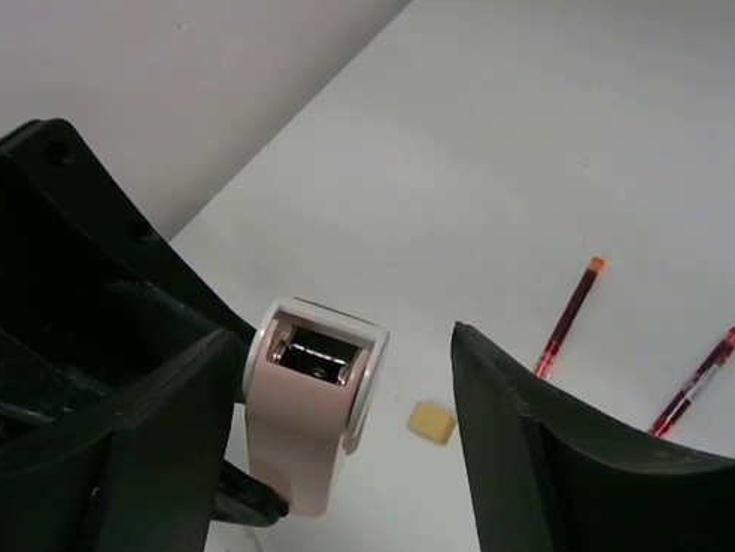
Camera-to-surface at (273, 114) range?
81.4 cm

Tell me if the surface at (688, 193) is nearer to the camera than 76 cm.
yes

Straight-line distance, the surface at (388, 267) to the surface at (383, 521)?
22.7 cm

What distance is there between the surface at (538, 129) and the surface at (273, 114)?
40.0 cm

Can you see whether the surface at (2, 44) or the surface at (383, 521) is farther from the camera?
the surface at (2, 44)

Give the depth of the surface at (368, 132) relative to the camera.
68.6 cm

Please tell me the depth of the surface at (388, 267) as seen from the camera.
56.6 cm

